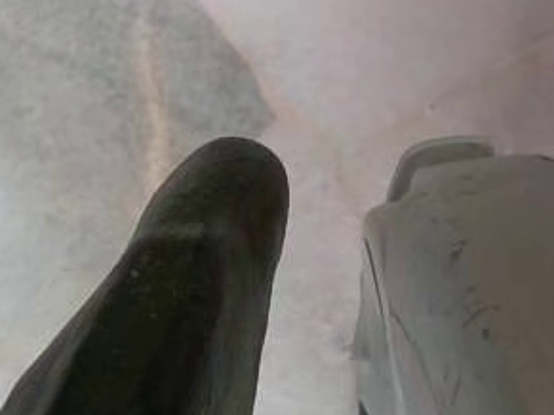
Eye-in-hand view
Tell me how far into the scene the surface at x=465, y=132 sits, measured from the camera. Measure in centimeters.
~52.8 centimeters
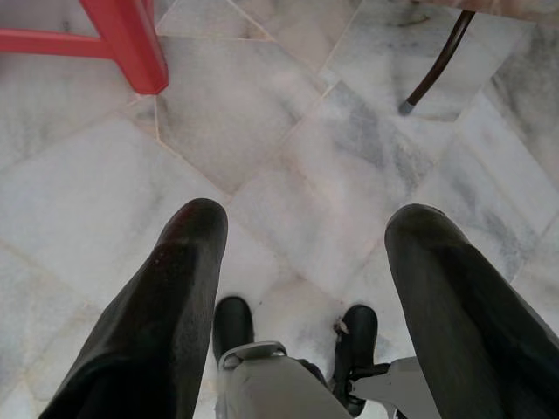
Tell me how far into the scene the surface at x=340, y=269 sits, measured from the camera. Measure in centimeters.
~68.8 centimeters
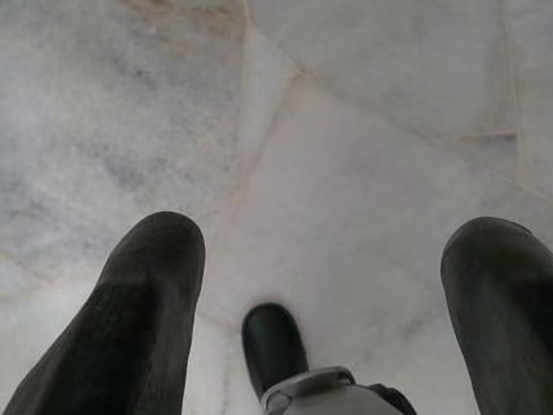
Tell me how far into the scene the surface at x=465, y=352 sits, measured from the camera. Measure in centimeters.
~9.6 centimeters
